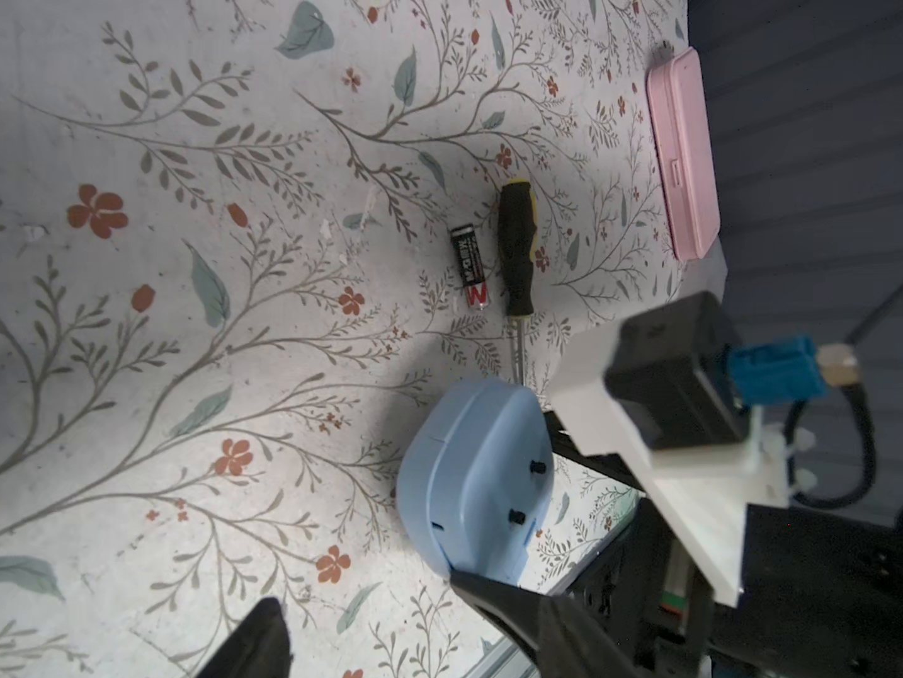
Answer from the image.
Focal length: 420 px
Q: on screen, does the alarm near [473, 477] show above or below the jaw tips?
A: above
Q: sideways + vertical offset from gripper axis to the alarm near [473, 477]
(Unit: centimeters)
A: 2.8 centimeters to the right, 2.9 centimeters down
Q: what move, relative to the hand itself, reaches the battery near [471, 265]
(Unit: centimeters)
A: 3.8 centimeters to the right, 3.0 centimeters up, 19.0 centimeters forward
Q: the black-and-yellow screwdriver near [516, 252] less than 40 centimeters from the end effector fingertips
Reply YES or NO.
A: YES
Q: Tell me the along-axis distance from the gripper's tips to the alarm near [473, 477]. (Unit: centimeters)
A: approximately 8.1 centimeters
